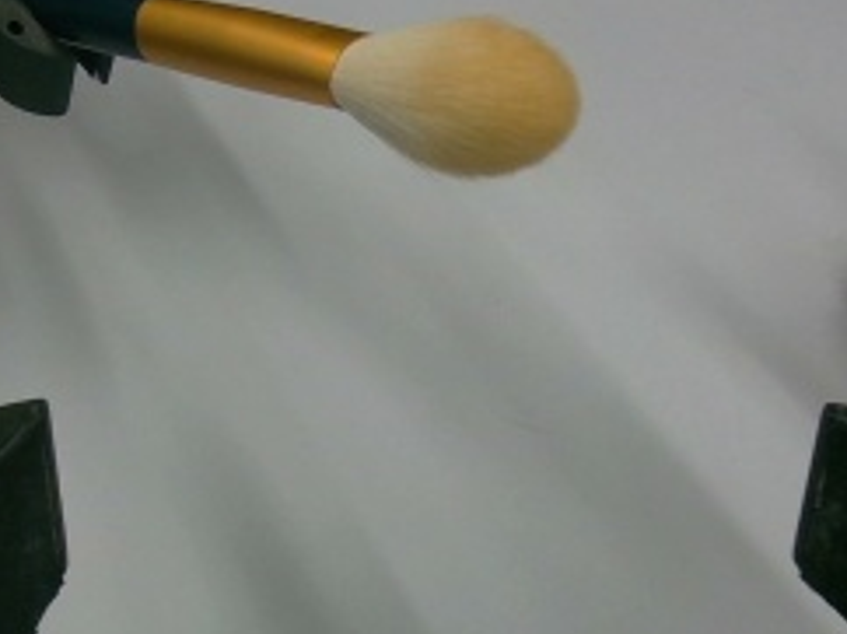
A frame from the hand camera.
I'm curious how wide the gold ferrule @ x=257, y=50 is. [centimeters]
1.3 cm
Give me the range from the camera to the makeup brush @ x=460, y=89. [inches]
The camera is 4.3 in from the makeup brush @ x=460, y=89.
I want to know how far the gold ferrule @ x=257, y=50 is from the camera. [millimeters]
128 mm.
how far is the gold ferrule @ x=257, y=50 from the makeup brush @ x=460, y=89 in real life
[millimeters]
I get 40 mm.
